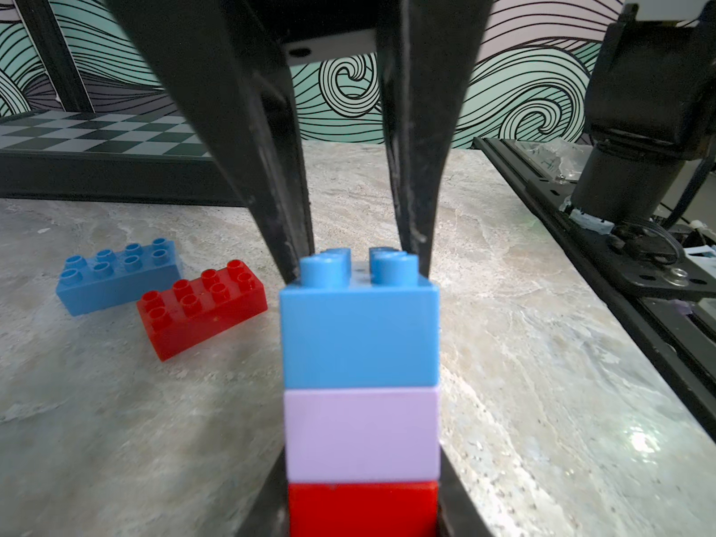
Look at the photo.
**Question:** Estimate the blue brick at column 108, row 280's real width, not how big it looks in the image.
**Answer:** 34 millimetres

**Question:** Which is farther from the spot the photo was taken from, the blue brick at column 108, row 280 or the lilac brick at column 361, row 435?
**Answer:** the blue brick

